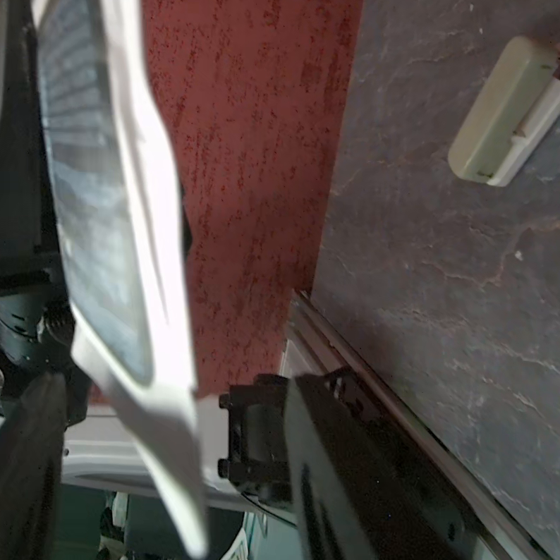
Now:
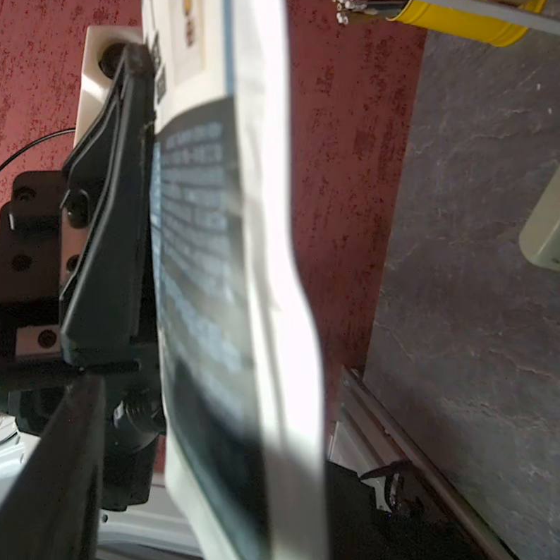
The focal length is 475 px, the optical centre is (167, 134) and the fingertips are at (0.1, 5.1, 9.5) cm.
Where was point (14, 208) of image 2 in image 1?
out of view
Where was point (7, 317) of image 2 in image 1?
out of view
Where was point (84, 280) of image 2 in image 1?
out of view
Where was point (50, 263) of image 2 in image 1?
out of view
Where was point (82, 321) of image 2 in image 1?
out of view
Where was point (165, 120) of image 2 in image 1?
[41, 8]
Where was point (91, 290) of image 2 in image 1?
out of view
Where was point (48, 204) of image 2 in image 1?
out of view
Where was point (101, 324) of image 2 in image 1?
[3, 234]
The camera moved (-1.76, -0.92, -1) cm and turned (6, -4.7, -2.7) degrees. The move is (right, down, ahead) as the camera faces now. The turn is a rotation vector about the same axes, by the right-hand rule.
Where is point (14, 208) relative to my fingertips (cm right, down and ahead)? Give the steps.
Same point in image 1: out of view, so can't triangulate
Depth ≈ 17.4 cm
Right of the camera ≈ -5.6 cm
Down from the camera ≈ 2.5 cm
From the fingertips = (right, down, depth) − fingertips = (-5.6, 2.5, 17.4) − (0.1, 5.1, 9.5) = (-5.7, -2.6, 7.9) cm
Is that point where the fingertips would close? no
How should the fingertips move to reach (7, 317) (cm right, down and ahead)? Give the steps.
Same point in image 1: out of view, so can't triangulate
Depth ≈ 15.9 cm
Right of the camera ≈ -5.4 cm
Down from the camera ≈ 5.7 cm
From the fingertips = (right, down, depth) − fingertips = (-5.4, 5.7, 15.9) − (0.1, 5.1, 9.5) = (-5.5, 0.6, 6.4) cm
Is that point where the fingertips would close? no
